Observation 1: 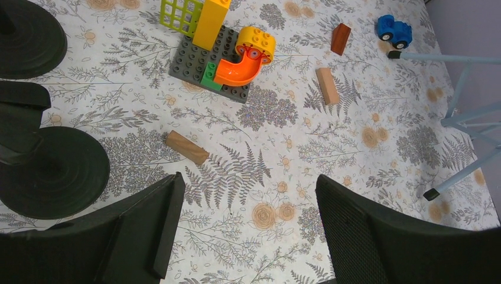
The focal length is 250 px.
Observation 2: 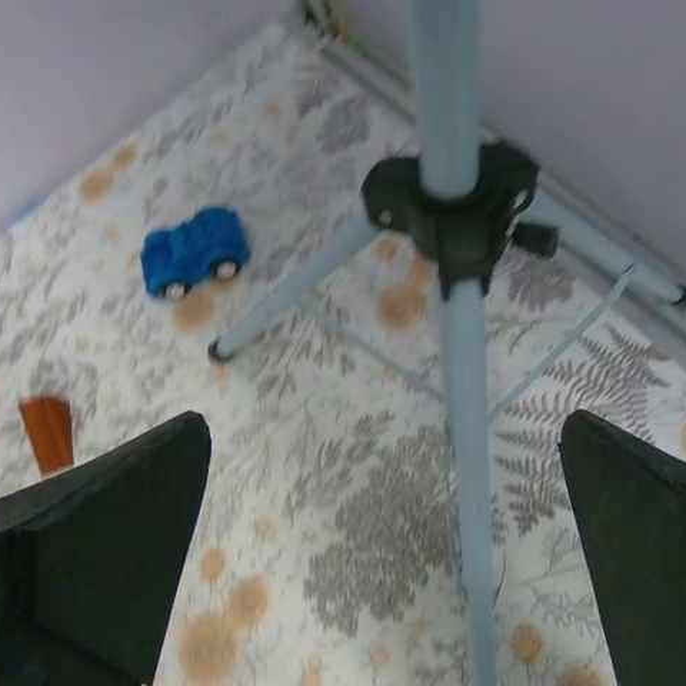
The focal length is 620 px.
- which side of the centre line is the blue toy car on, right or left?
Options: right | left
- left
